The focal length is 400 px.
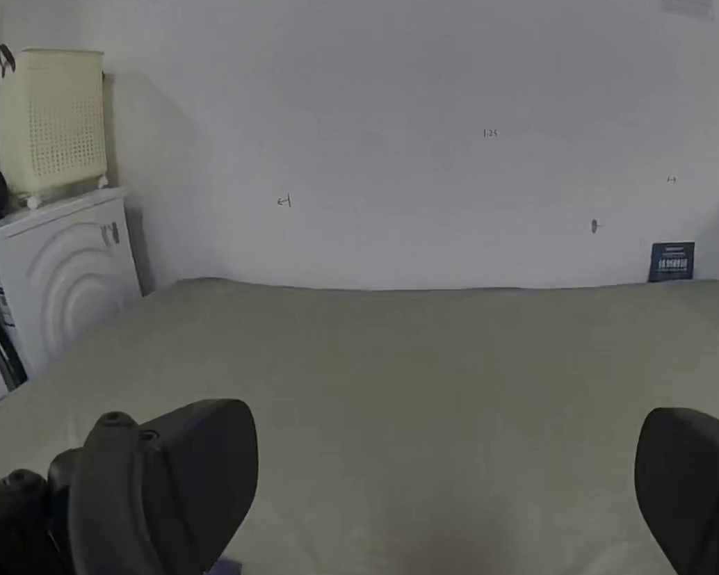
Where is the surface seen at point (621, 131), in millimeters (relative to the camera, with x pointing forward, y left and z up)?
(913, -760, 450)

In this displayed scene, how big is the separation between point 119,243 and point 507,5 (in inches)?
57.20

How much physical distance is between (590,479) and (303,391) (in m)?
0.515

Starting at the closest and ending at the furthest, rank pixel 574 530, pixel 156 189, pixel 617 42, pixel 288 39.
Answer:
1. pixel 574 530
2. pixel 617 42
3. pixel 288 39
4. pixel 156 189

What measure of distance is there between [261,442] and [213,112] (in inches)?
41.02

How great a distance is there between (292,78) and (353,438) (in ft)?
3.298

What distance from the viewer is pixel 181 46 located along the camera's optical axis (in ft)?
3.697

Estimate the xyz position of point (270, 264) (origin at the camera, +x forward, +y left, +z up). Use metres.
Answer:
(1.326, 0.303, 0.071)

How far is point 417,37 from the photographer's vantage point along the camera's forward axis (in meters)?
0.963

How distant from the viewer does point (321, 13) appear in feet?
3.263

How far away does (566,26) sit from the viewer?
841mm

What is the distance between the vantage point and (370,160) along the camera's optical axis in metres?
1.125

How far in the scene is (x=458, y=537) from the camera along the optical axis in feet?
1.393

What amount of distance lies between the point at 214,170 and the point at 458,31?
89.4cm

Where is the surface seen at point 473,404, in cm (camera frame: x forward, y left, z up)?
(66.3, -19.2, -21.1)

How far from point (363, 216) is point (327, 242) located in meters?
0.146

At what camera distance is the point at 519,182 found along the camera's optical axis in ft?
3.439

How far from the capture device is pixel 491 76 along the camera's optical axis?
3.135 feet

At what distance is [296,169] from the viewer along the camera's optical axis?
119.0 cm

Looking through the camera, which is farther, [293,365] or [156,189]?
[156,189]

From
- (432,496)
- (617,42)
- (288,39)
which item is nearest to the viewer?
(432,496)

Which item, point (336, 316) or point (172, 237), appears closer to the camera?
point (336, 316)

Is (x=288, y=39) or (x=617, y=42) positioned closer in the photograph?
(x=617, y=42)
